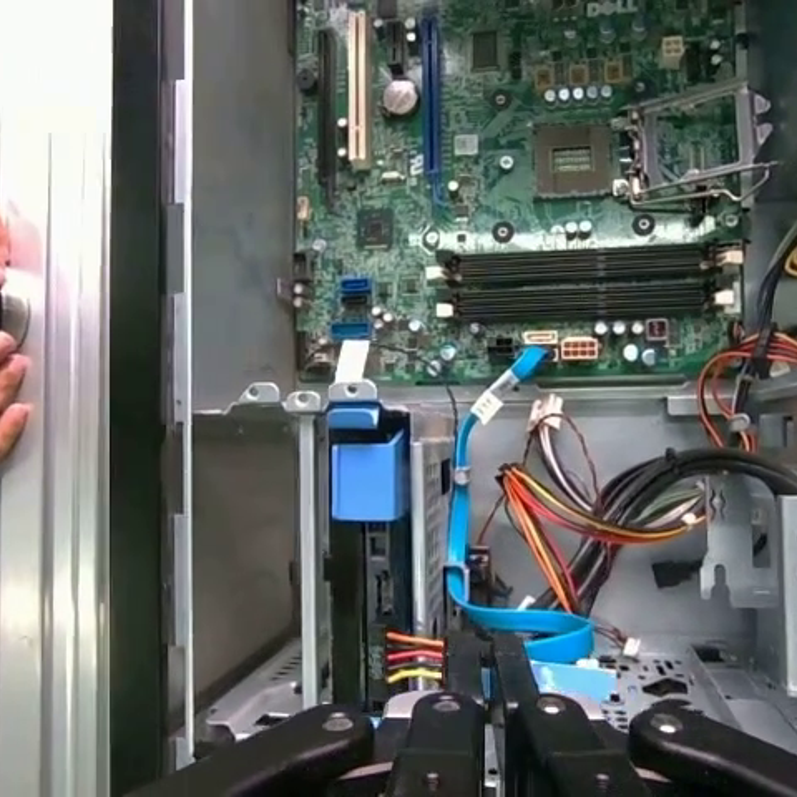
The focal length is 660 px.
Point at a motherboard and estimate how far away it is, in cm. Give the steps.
Pixel: (528, 173)
Endpoints: (298, 191), (751, 191)
Apparent size = 751 - 298 = 453 px
Physical size: about 24.6 cm
Distance = focal length * physical size / apparent size = 660 * 24.6 / 453 = 35.8 cm
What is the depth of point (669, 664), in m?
0.336
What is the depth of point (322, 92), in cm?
37.2
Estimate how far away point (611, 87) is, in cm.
35.2
